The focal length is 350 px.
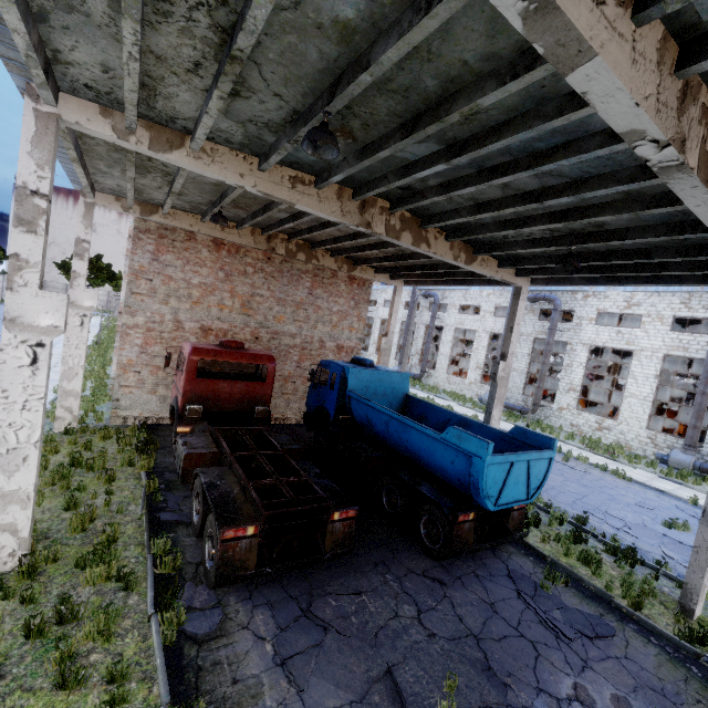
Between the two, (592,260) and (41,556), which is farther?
(592,260)

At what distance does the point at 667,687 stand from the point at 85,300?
1706 centimetres

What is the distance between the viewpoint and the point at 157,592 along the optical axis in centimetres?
622

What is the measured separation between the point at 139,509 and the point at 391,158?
937 centimetres

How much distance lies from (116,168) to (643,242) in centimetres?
1283

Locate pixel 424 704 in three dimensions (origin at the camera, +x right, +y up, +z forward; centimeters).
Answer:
(100, -497, 503)

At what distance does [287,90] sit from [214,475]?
23.8 ft

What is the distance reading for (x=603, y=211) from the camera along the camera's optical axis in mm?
6785

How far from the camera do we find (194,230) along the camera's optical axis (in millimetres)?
13008

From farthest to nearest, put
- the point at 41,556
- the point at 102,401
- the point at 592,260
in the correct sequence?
the point at 102,401, the point at 592,260, the point at 41,556

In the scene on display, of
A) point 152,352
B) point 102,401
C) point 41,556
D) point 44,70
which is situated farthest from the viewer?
point 102,401

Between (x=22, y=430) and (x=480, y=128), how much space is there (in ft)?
28.9

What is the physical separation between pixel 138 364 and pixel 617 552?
16.9m

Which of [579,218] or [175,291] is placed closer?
[579,218]

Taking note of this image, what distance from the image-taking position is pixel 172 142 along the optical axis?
6387mm

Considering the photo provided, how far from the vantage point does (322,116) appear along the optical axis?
4.92 metres

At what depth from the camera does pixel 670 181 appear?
14.3ft

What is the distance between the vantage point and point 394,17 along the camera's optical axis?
3.49m

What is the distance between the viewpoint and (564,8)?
2469 millimetres

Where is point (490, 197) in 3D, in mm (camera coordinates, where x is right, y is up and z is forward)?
(2965, 3398, 7684)

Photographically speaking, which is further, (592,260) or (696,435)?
(696,435)

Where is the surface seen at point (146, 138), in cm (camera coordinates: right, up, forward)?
(-362, 376, 618)

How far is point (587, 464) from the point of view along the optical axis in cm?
1934
